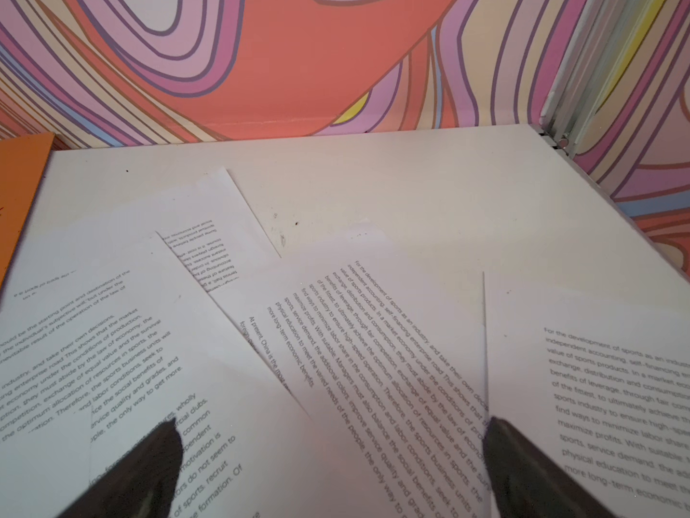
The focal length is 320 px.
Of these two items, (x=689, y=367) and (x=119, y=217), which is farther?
(x=119, y=217)

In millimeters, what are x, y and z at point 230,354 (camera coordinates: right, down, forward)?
(-69, 53, 190)

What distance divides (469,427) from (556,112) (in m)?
0.383

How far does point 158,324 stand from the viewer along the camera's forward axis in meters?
0.203

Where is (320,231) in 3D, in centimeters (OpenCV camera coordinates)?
(-2.1, -2.1, 26.1)

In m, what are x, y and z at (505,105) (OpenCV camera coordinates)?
(0.193, -0.174, 0.401)

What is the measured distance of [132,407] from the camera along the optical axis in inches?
6.65

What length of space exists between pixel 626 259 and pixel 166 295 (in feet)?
1.063

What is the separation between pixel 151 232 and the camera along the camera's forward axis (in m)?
0.261

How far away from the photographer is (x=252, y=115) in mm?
387

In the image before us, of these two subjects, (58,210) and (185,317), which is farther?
(58,210)

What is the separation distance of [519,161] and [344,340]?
0.830 ft

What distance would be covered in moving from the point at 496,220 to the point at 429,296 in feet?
0.323

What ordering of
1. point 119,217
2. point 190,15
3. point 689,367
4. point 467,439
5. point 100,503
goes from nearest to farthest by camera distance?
point 100,503 → point 467,439 → point 689,367 → point 119,217 → point 190,15

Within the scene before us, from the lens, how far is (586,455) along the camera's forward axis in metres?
0.157

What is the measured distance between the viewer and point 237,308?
211mm

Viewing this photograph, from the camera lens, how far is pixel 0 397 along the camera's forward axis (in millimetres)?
172

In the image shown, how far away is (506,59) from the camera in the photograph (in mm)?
366

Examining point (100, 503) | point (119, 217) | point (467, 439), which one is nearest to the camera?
point (100, 503)

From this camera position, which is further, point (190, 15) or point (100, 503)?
point (190, 15)

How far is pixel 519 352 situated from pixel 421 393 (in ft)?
0.208

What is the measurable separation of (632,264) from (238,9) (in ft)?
1.308

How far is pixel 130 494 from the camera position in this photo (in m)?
0.070
